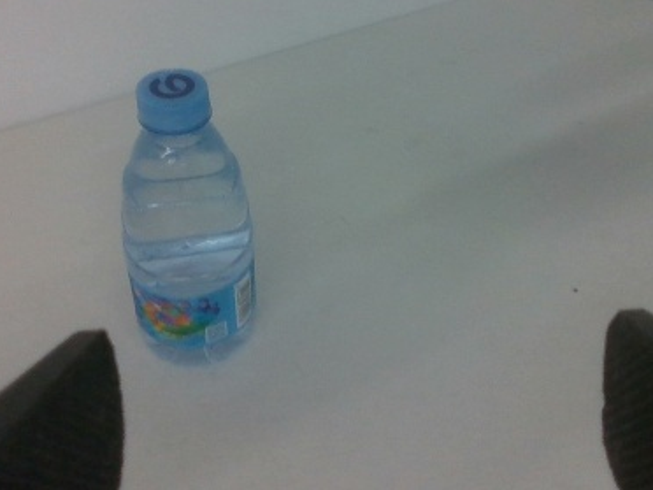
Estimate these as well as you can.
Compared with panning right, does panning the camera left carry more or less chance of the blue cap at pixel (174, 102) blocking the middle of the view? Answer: more
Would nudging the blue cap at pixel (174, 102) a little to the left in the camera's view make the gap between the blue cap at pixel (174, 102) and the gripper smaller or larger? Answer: larger
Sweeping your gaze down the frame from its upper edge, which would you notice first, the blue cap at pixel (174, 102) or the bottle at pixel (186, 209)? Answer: the blue cap
